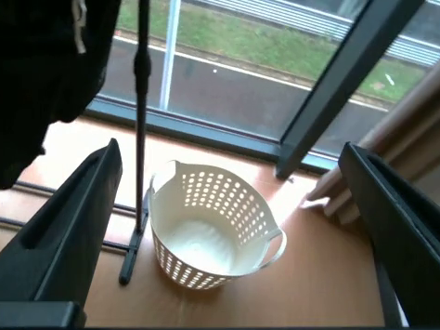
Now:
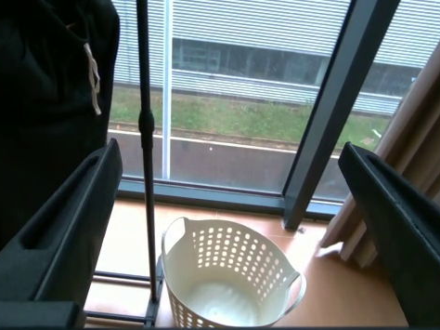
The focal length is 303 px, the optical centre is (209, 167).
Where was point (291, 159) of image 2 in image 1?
[298, 105]
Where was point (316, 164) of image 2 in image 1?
[321, 119]
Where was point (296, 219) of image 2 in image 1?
[289, 169]
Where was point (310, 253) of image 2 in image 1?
[296, 203]
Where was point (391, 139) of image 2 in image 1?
[404, 112]
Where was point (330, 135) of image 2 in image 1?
[343, 91]
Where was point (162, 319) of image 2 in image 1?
[145, 249]
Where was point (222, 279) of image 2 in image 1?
[206, 218]
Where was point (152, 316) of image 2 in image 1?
[135, 245]
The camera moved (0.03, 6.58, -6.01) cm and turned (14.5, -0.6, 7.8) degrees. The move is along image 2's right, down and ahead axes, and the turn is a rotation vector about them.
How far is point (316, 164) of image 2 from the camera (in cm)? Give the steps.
In image 1: (321, 119)
Lens distortion: small
Corrected for the turn = (321, 119) rotated by (-14.5, 0.6, -7.8) degrees = (321, 181)
Parallax in y = 181 - 164 = 17 px
Pixels from centre = 181 - 167 = 14 px
Depth = (focal length * move down - pixels from centre * move ahead) / parallax = (303 * 6.58 - 14 * (-6.01)) / 17 = (1993.74 - (-84.14)) / 17 = 2077.88 / 17 = 122.2 cm
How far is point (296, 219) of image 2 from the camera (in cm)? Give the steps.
In image 1: (289, 169)
Lens distortion: small
Corrected for the turn = (289, 169) rotated by (-14.5, 0.6, -7.8) degrees = (300, 236)
Parallax in y = 236 - 219 = 17 px
Pixels from centre = 236 - 167 = 69 px
Depth = (focal length * move down - pixels from centre * move ahead) / parallax = (303 * 6.58 - 69 * (-6.01)) / 17 = (1993.74 - (-414.69)) / 17 = 2408.43 / 17 = 141.7 cm
